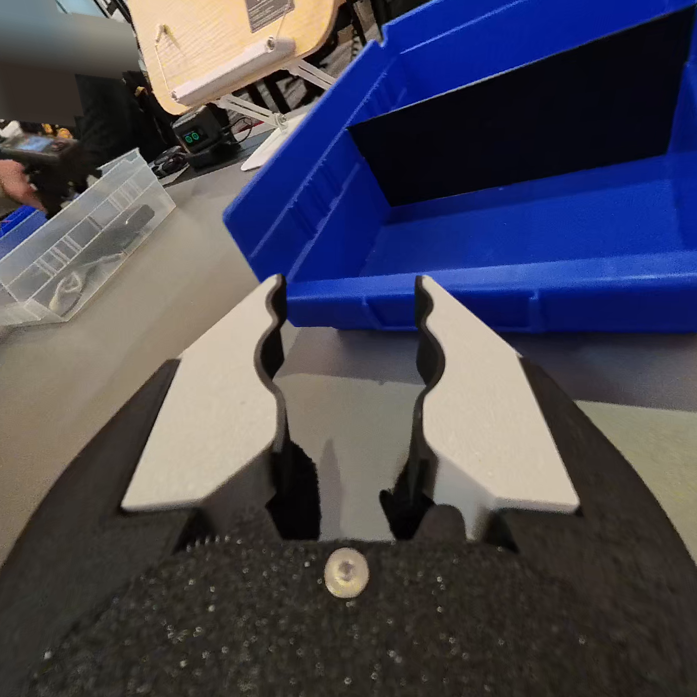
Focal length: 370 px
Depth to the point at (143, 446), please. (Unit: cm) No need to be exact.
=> Maybe 7 centimeters.
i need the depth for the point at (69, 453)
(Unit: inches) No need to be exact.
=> It's roughly 12 inches from the lens.
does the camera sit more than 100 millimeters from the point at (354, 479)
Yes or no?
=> Yes
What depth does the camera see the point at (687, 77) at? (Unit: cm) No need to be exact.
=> 17 centimeters or so.
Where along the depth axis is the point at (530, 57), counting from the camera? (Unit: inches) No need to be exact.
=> That's 11 inches.
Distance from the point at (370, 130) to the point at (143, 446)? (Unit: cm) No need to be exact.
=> approx 26 centimeters
